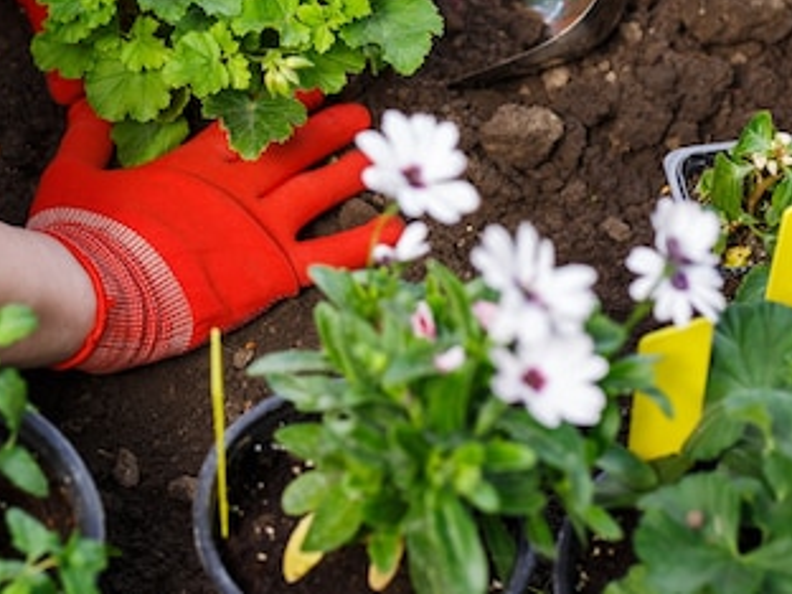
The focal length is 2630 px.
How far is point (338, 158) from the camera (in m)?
1.252
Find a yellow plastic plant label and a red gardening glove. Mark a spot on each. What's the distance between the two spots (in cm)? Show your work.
Yellow plastic plant label: at (673, 384), depth: about 102.3 cm
Red gardening glove: at (199, 229), depth: about 119.5 cm
Offset across the image: about 19.5 cm
Depth offset = 119.5 - 102.3 = 17.2 cm
Distance = sqrt(offset across the image^2 + depth offset^2) = sqrt(19.5^2 + 17.2^2) = 26.0 cm
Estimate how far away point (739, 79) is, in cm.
128.8
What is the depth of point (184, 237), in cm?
119.1
